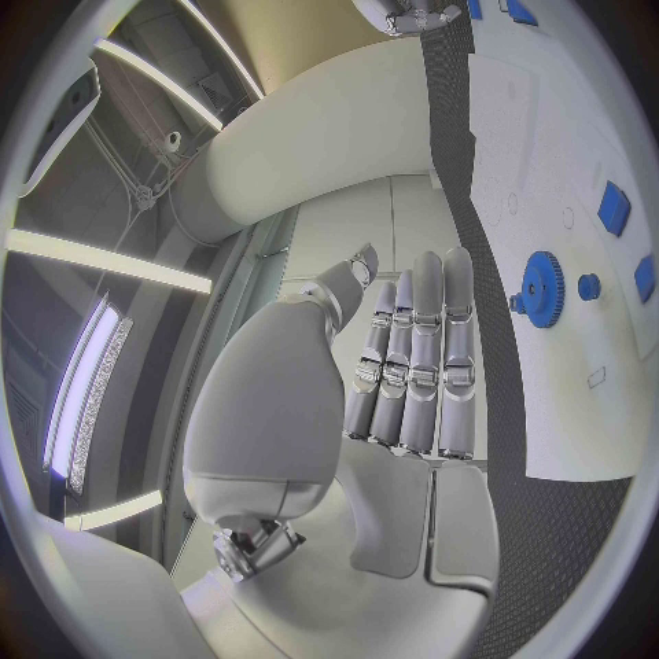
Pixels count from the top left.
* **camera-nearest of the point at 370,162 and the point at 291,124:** the point at 291,124
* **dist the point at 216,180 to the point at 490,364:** 1.974 meters
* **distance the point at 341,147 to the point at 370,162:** 0.222 meters
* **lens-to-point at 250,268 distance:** 2.108 meters
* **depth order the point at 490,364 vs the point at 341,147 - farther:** the point at 341,147
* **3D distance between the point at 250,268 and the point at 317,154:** 1.407 meters
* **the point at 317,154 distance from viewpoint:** 1.098 meters
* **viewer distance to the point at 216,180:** 1.247 meters
